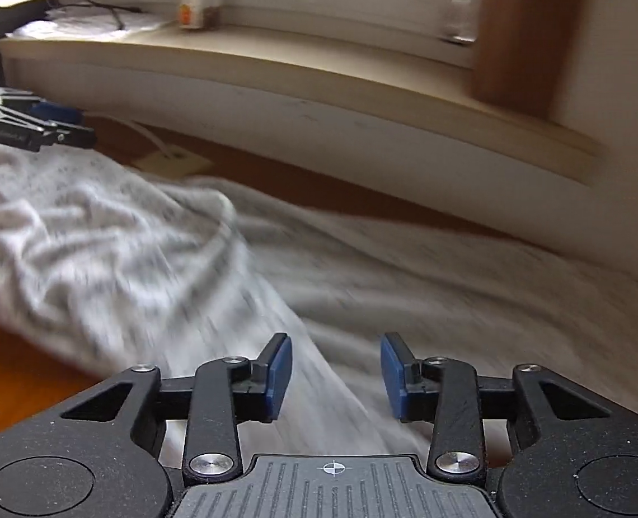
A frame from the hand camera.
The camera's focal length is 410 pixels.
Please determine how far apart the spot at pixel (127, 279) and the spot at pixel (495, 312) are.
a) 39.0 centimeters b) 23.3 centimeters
b) 23.3 centimeters
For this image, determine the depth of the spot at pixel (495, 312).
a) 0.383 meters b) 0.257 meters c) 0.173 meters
b) 0.257 meters
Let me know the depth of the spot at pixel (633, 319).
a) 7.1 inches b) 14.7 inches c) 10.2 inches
c) 10.2 inches
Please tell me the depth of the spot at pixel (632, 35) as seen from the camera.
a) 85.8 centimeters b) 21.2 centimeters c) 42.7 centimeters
b) 21.2 centimeters
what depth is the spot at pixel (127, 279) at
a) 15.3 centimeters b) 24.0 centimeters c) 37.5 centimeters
b) 24.0 centimeters
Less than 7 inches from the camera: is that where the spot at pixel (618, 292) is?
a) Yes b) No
b) No
